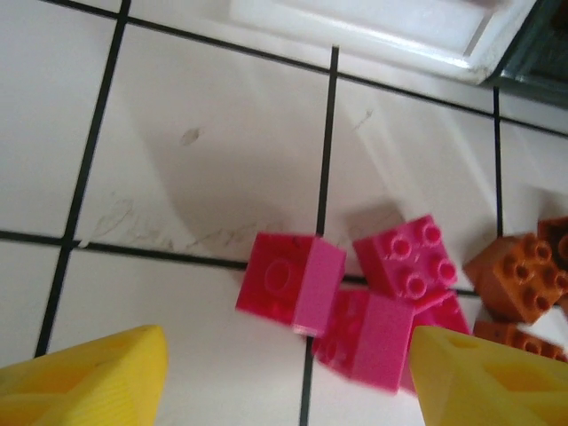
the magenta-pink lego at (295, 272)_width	3.5 cm
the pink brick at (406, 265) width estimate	3.5 cm
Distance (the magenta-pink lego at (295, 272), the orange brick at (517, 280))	10.4 cm
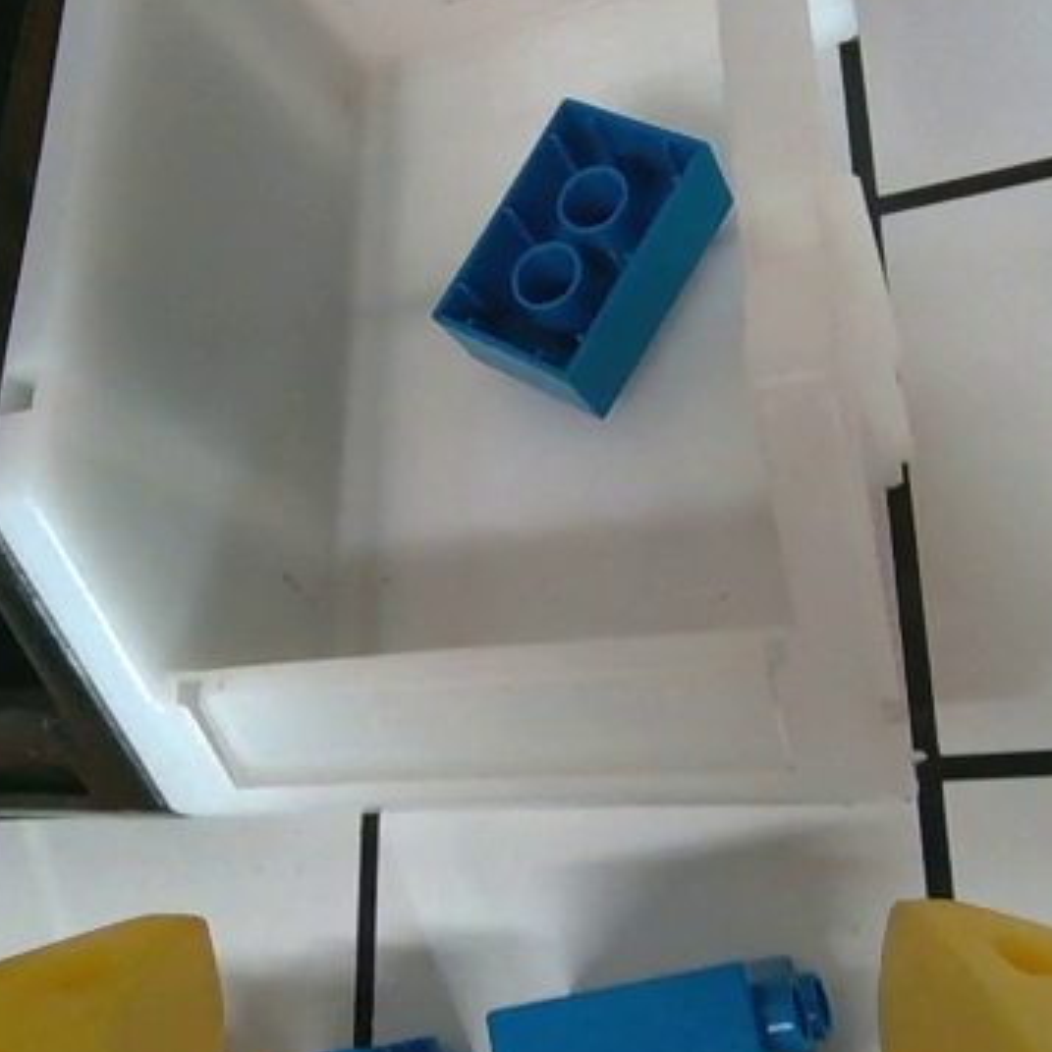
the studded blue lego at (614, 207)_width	3.6 cm
